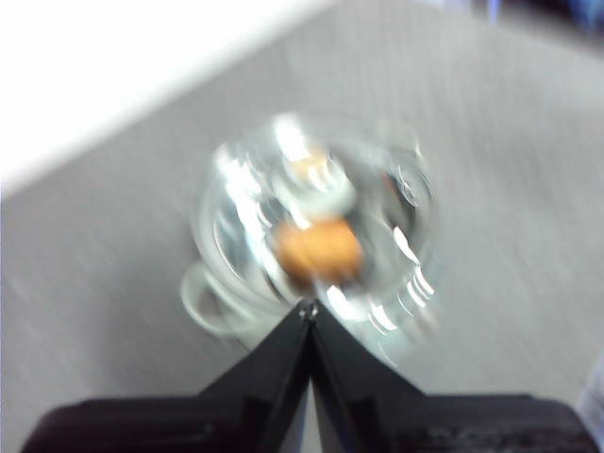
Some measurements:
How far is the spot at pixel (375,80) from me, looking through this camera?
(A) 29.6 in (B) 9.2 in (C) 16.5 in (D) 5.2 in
A

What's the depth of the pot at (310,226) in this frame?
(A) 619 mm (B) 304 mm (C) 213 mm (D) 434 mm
D

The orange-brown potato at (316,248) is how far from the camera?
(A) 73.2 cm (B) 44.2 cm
B

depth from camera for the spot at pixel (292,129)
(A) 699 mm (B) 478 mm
B

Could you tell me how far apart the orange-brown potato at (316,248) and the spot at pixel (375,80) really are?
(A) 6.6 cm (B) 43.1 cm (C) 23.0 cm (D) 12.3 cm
B

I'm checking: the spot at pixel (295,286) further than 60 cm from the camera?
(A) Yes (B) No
B

